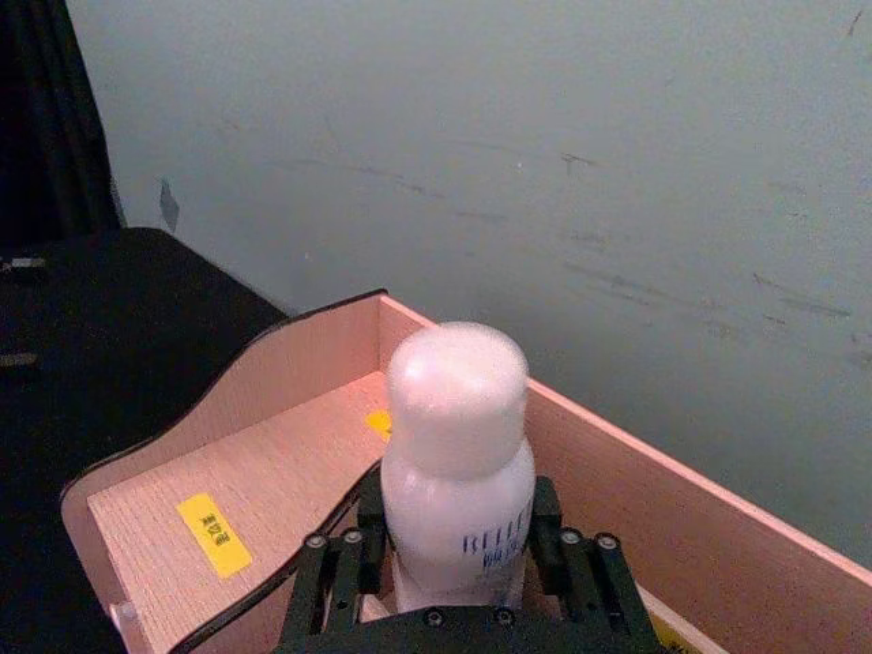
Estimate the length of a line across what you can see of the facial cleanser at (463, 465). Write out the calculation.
True span ≈ 3.8 cm
Edges: (381, 469), (533, 463)
Span in the image = √((533 - 381)² + (469 - 463)²) = 152 px
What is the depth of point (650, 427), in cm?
31.4
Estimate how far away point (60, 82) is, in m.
0.772
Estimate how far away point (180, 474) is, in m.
0.262
